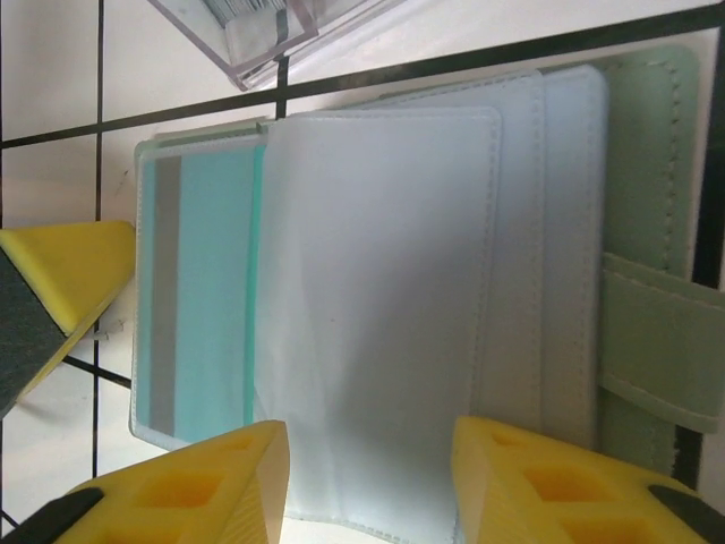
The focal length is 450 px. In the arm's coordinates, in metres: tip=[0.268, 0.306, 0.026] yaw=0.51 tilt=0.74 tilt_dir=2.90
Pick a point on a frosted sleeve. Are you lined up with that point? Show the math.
Frosted sleeve: pixel (374, 283)
Where the gripper would land if lowered vertically: (386, 434)
Offset right in the image: about -0.001 m
Offset up in the image: about 0.034 m
Image right, in the arm's axes = (cos(yaw), sin(yaw)) = (cos(0.51), sin(0.51)) = (0.873, 0.488)
Image up, in the arm's axes = (-sin(yaw), cos(yaw)) = (-0.488, 0.873)
Move = offset right * image right + offset up * image up = -0.001 * (0.873, 0.488) + 0.034 * (-0.488, 0.873) = (-0.017, 0.029) m
New position = tip + move = (0.268, 0.306) + (-0.017, 0.029) = (0.251, 0.335) m
Distance to move = sqrt((-0.017)^2 + 0.029^2) = 0.034 m
Lined up (within 0.02 m)? 0.034 >= 0.02, so no
